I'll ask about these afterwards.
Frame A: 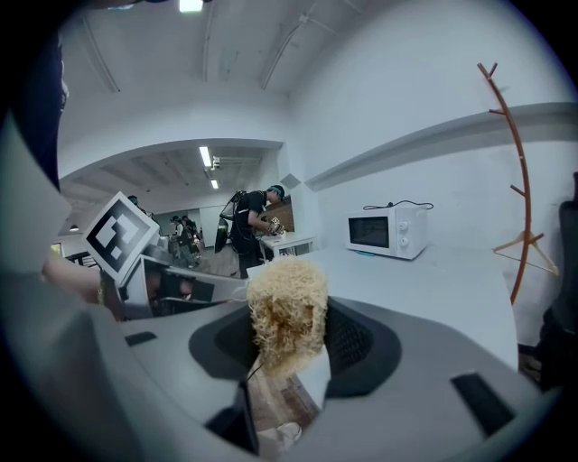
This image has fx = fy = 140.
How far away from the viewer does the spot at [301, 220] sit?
1.97 meters

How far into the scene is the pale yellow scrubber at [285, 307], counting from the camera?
0.09 meters

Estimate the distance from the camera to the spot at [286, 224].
2.91 meters

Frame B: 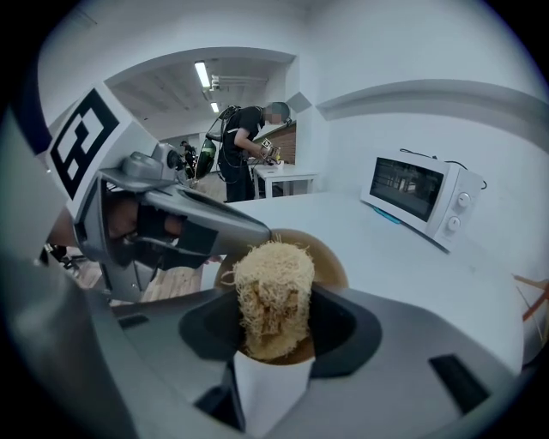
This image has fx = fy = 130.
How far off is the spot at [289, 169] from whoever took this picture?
1.40 meters

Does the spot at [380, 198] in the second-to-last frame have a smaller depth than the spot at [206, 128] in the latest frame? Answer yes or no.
Yes

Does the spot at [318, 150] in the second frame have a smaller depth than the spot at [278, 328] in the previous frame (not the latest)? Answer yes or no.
No

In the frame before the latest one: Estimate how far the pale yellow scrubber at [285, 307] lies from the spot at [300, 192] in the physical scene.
1.89 meters

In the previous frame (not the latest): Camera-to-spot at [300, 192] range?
1.88 meters

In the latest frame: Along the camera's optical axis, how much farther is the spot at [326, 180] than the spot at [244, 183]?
0.20 meters

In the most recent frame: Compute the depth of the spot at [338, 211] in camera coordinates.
0.47 meters

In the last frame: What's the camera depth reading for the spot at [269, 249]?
0.09 meters

